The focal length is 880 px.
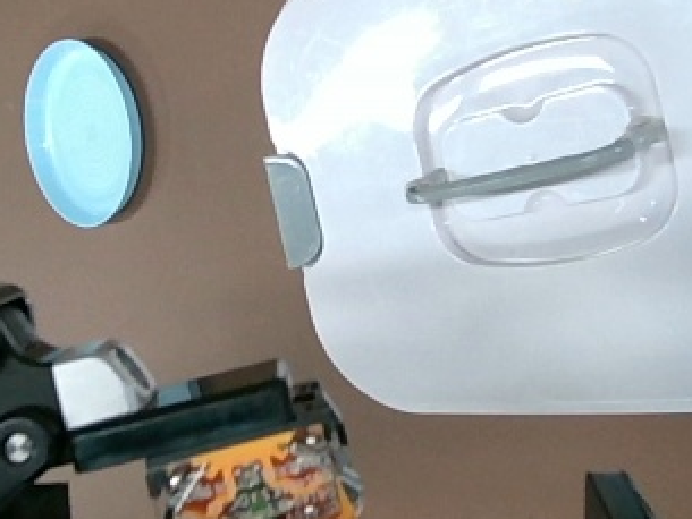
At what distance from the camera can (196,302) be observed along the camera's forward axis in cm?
82.5

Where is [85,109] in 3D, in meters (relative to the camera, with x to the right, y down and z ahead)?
(-0.259, -0.150, 0.873)

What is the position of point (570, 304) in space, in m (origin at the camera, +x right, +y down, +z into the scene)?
(0.100, 0.020, 0.392)

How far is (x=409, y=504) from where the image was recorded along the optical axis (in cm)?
69.7

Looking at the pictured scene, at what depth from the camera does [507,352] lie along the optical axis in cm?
42.0

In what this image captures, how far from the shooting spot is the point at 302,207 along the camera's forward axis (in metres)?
0.474

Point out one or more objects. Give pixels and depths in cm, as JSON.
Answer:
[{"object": "switch", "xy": [262, 499], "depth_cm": 16.8}]

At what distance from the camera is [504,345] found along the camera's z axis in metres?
0.420

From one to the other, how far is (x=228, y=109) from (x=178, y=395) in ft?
1.956

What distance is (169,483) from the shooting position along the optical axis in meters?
0.170

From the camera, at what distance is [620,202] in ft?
1.194

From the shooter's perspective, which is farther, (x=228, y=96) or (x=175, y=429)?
(x=228, y=96)

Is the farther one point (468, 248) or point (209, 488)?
point (468, 248)

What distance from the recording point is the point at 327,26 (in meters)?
0.442

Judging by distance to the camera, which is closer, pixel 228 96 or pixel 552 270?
pixel 552 270

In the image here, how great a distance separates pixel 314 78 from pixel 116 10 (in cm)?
44.0

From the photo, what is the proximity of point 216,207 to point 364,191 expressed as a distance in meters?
0.353

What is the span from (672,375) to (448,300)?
0.112 meters
